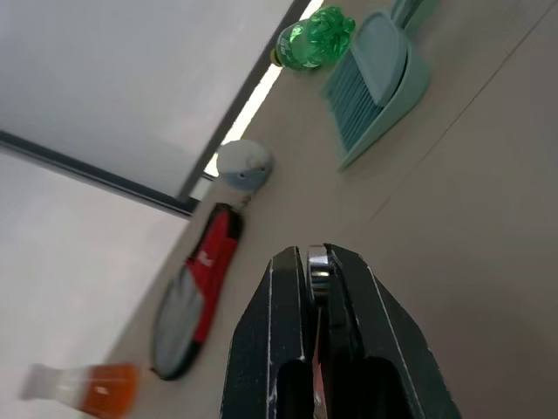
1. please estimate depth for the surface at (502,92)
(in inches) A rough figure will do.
9 inches
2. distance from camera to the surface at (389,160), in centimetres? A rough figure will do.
30 centimetres
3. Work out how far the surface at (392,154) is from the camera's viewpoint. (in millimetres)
303 millimetres
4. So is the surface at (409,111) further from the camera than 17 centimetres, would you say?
yes
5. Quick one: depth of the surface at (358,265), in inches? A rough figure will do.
3 inches
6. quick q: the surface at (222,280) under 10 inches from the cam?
no
